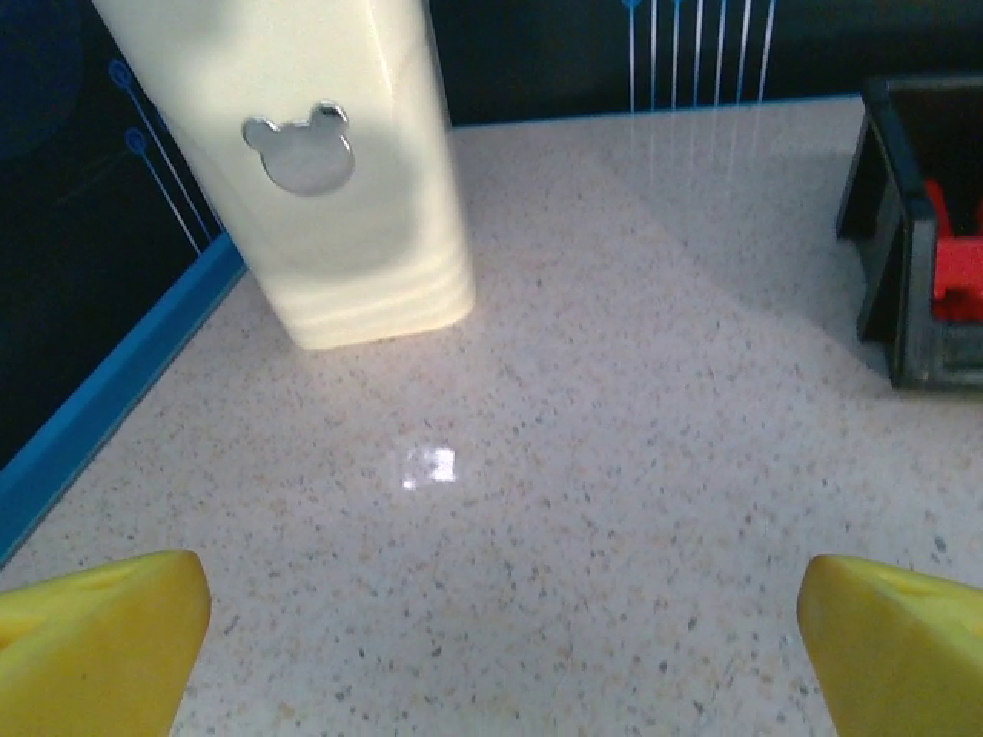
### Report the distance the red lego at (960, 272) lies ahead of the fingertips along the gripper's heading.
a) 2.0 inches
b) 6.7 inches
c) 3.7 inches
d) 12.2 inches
b) 6.7 inches

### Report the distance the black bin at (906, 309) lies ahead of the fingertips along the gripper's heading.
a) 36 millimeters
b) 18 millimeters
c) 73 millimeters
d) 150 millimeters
d) 150 millimeters

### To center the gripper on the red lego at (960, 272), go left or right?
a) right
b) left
a) right

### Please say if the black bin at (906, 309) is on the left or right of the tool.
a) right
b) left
a) right

